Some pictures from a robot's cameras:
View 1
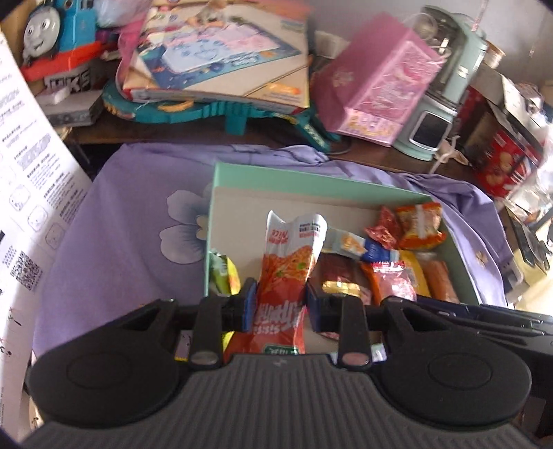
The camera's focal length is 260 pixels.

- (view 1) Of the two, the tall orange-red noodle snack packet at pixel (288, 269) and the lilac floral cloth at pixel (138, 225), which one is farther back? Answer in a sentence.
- It's the lilac floral cloth.
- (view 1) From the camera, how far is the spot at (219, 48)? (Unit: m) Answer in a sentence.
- It's 0.355 m away.
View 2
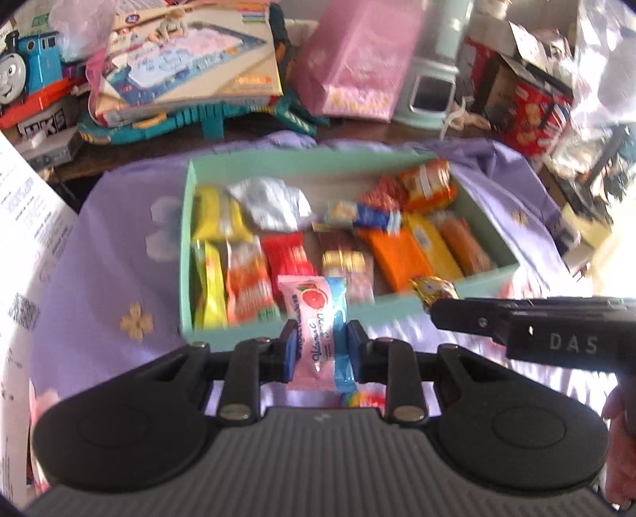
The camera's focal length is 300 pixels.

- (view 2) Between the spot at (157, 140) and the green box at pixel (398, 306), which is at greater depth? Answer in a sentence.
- I think the spot at (157, 140).
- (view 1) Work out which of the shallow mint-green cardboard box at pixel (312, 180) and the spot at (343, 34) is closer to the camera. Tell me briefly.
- The shallow mint-green cardboard box at pixel (312, 180), I think.
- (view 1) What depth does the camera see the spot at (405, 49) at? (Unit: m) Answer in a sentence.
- It's about 0.329 m away.
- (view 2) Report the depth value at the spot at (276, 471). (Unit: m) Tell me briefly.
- 0.043 m or so.
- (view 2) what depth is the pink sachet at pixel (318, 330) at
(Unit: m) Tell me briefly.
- Somewhere near 0.147 m.
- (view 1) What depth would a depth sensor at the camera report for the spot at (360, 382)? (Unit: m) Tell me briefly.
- 0.050 m from the camera.
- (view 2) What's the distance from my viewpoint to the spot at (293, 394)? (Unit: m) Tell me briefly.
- Maybe 0.238 m.
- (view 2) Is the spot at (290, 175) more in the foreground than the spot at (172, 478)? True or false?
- false
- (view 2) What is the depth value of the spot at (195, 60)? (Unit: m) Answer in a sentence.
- That's 0.381 m.
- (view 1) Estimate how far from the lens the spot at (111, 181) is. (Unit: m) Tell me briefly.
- About 0.331 m from the camera.
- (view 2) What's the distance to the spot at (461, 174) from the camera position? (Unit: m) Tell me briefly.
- 0.538 m from the camera.
